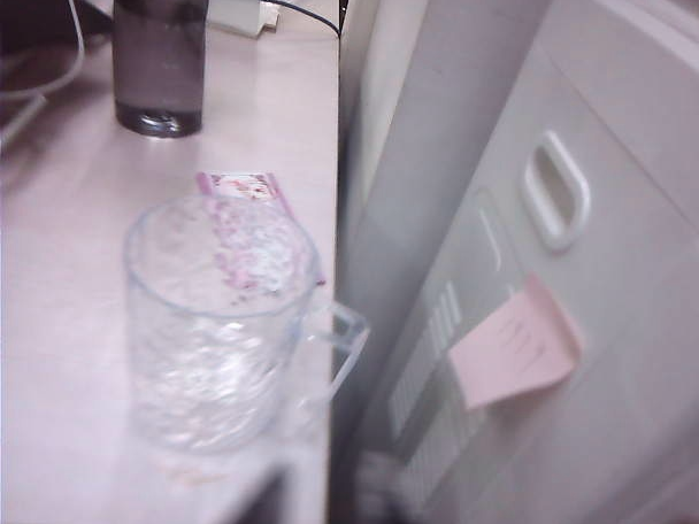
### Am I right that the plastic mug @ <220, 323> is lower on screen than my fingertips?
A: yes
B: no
B

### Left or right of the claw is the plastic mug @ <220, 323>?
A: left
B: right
A

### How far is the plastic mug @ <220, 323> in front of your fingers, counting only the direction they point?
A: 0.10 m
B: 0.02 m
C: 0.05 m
A

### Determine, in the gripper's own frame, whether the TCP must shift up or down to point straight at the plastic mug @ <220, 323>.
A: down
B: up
A

